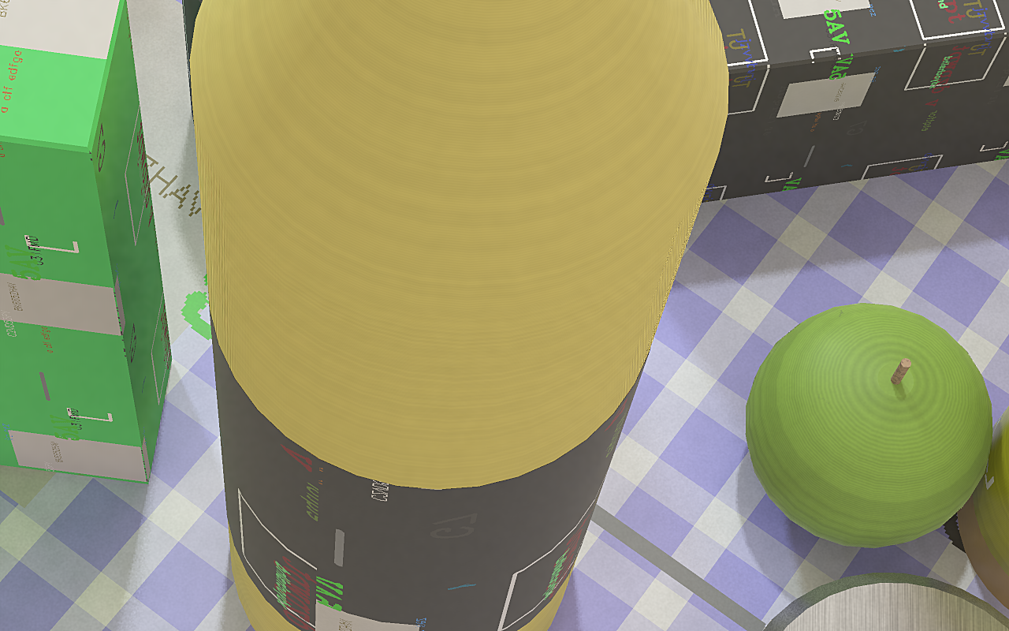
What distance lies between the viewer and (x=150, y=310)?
1.715ft

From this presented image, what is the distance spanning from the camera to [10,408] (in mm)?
528

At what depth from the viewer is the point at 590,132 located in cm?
32.4

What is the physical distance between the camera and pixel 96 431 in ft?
1.757

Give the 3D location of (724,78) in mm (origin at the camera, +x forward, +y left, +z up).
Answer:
(356, -36, 39)

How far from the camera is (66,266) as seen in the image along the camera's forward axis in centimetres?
45.4

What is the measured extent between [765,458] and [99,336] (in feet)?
0.559

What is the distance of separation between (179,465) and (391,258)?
0.251 meters

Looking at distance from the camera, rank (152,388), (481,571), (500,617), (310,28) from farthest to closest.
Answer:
(152,388), (500,617), (481,571), (310,28)

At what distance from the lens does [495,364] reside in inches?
14.04

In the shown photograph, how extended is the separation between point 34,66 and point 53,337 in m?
0.090

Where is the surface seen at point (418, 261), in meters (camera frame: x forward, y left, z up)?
(0.331, 0.013, 0.008)

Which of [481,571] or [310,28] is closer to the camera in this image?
[310,28]

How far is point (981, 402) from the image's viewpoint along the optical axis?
0.543 meters

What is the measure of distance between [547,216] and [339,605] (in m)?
0.175

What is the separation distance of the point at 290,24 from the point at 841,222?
32.0 centimetres

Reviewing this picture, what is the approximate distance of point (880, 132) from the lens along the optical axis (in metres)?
0.597

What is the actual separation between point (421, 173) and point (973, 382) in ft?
0.846

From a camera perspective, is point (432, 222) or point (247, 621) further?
point (247, 621)

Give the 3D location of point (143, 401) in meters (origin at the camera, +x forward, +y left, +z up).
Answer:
(0.532, 0.088, -0.021)

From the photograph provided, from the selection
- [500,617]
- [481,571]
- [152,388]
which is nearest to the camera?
[481,571]

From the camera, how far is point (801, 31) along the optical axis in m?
0.557
